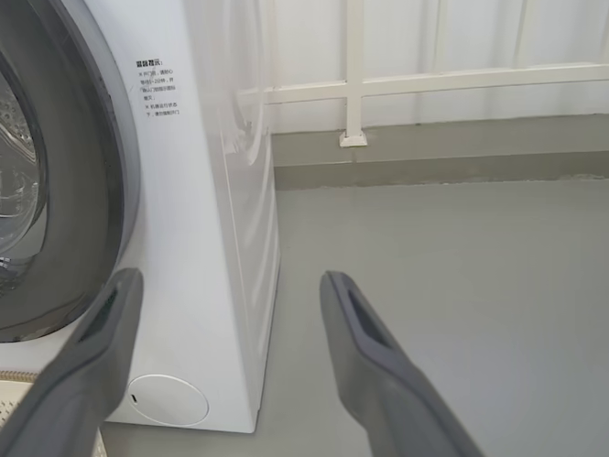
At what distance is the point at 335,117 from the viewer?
1.294 metres

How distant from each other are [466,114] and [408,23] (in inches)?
13.58

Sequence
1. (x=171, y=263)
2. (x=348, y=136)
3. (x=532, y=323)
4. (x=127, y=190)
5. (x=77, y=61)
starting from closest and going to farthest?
(x=77, y=61), (x=127, y=190), (x=171, y=263), (x=532, y=323), (x=348, y=136)

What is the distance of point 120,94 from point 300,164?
87.0cm

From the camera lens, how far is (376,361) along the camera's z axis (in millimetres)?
85

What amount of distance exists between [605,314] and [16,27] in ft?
2.916

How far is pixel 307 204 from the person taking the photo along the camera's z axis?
1.175 m

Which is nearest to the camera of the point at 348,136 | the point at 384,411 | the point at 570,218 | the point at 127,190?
the point at 384,411

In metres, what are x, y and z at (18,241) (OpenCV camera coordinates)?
(-0.302, 0.015, 0.440)

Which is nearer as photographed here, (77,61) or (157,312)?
(77,61)

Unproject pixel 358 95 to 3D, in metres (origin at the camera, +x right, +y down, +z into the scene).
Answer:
(0.135, -0.344, 1.210)

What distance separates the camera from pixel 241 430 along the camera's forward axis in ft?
1.941

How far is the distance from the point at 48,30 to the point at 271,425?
1.802ft

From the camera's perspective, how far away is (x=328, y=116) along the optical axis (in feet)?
4.244

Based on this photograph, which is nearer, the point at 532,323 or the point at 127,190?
the point at 127,190

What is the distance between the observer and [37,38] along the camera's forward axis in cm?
29.0

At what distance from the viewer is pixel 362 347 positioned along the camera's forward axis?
0.291 ft

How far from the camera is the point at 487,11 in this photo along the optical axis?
1.148m

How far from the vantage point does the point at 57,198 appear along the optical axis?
14.88 inches

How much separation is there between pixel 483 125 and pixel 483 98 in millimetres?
73

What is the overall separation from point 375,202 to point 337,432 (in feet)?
2.116

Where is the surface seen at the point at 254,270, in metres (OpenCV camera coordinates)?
(-0.064, 0.052, 0.572)

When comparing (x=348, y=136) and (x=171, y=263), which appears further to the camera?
(x=348, y=136)
